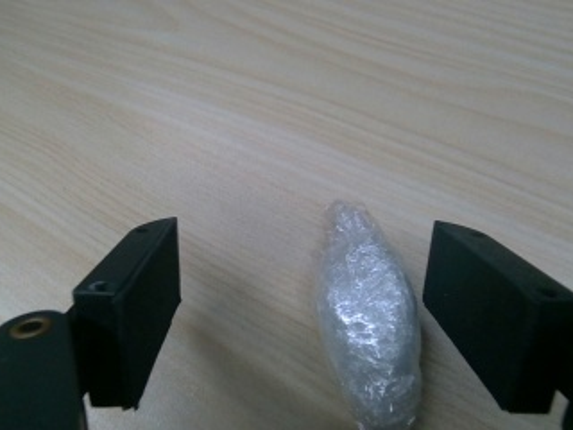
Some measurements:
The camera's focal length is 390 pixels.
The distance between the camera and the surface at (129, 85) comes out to 15.4cm.
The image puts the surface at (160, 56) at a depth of 16.2cm.
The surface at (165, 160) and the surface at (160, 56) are 5.5cm apart.
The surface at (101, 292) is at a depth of 6.0cm.
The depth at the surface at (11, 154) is 13.7cm.
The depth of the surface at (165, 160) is 13.6cm.
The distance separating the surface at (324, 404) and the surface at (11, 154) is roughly 13.7cm.
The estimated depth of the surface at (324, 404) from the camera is 10.0cm.
